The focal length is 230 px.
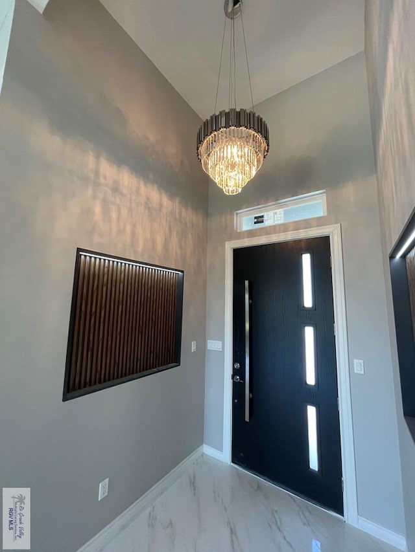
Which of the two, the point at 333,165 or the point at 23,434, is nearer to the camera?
the point at 23,434

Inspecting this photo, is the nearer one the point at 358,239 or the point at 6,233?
the point at 6,233

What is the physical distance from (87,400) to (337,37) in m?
3.60

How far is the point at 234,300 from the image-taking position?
258cm

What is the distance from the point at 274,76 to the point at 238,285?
2.24 meters

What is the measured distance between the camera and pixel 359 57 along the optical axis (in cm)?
215

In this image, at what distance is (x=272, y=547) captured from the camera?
1.57 meters

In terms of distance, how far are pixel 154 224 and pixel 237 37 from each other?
182 centimetres

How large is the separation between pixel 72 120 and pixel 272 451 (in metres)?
3.18

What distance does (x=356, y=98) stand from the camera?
213 centimetres

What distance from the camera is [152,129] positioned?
225cm

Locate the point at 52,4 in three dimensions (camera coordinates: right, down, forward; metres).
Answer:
(-1.01, -1.77, 1.50)

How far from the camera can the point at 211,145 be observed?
5.03 ft

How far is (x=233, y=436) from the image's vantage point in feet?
7.95

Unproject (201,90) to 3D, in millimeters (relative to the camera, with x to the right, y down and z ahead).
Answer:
(-69, -2078, 2576)

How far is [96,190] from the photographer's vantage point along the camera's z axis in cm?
170

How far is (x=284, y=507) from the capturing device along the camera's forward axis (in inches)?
74.7

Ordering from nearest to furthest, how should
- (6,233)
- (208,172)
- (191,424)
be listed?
(6,233) < (208,172) < (191,424)

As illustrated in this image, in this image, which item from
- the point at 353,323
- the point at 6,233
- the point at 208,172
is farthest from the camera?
the point at 353,323

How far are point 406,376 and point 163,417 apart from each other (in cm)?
191

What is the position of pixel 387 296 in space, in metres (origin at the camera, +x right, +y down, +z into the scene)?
(1.35, 0.16, 1.73)

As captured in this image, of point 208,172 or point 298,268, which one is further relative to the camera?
point 298,268

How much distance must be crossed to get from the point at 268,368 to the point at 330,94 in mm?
2794
